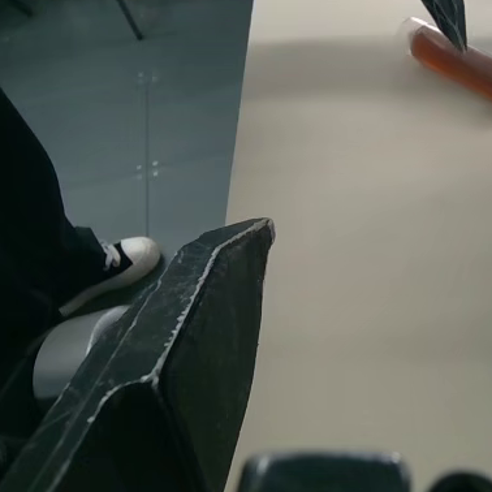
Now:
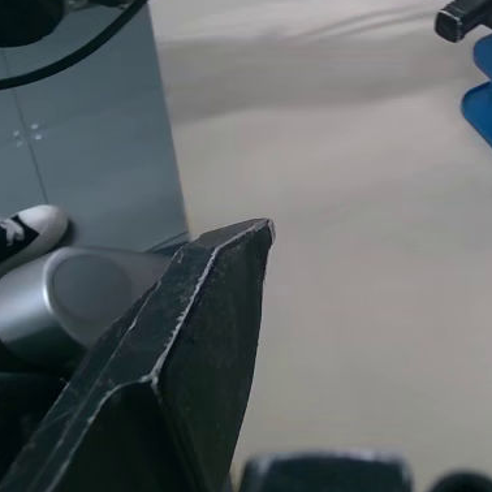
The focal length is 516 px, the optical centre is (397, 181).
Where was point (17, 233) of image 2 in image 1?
[115, 260]
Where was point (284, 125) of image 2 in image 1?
[341, 226]
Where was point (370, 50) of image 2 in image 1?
[452, 155]
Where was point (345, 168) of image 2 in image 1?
[395, 288]
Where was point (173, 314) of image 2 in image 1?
on the gripper
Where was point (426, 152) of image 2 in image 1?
[491, 286]
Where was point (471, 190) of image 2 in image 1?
out of view
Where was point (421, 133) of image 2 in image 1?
[490, 261]
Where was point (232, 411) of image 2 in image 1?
on the gripper
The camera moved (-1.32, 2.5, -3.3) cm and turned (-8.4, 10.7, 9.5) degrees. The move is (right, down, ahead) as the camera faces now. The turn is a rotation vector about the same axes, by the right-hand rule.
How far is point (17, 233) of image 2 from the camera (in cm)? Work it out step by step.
Match in image 1: (115, 260)
Lens distortion: too large to triangulate
Depth by eye ~ 96.9 cm
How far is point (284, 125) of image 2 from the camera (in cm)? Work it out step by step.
Match in image 1: (341, 226)
Lens distortion: small
Without the rotation = (341, 226) rotated by (8.4, -10.7, -9.5) degrees = (243, 168)
Shift in y = 168 - 125 = 43 px
Pixels from centre = 168 - 181 = -13 px
Depth = (focal length * move down - pixels from centre * move ahead) / shift = (516 * 2.5 - (-13) * (-3.3)) / 43 = (1290 - 42.9) / 43 = 1247.1 / 43 = 29.0 cm
